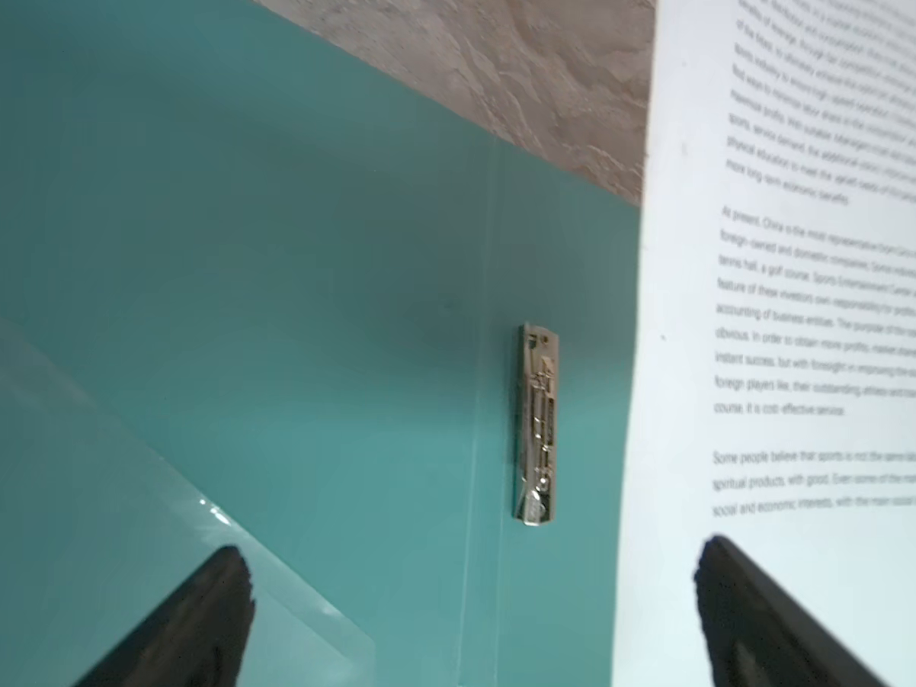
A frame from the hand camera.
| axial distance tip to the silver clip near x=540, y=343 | 18.7cm. |
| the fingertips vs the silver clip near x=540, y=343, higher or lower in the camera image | Lower. |
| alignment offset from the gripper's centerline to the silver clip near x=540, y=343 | Right by 4.3cm and down by 7.8cm. |
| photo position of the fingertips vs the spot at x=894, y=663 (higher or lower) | Higher. |
